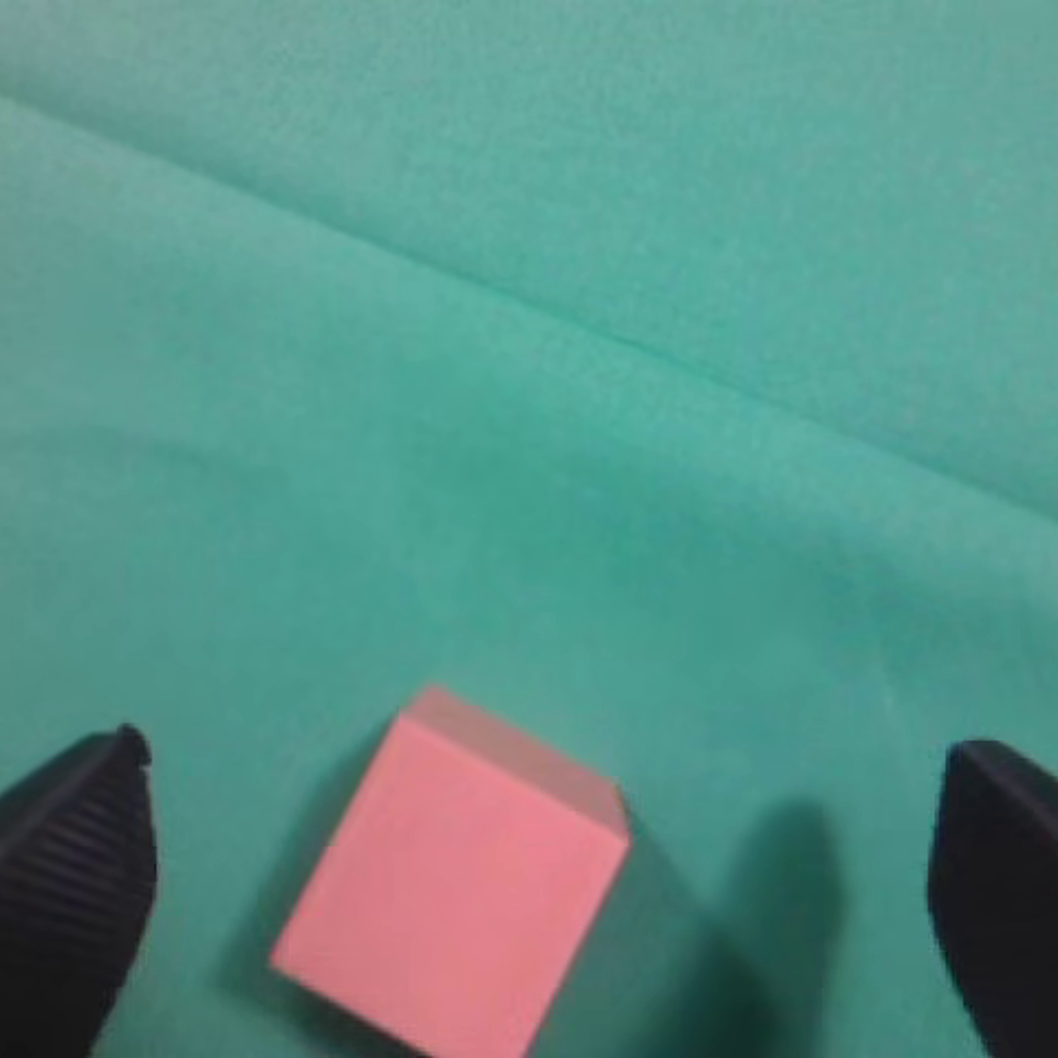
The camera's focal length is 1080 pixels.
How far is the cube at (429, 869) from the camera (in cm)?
12.9
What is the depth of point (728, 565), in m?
0.161
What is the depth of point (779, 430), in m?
0.162
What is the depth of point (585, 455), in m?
0.162
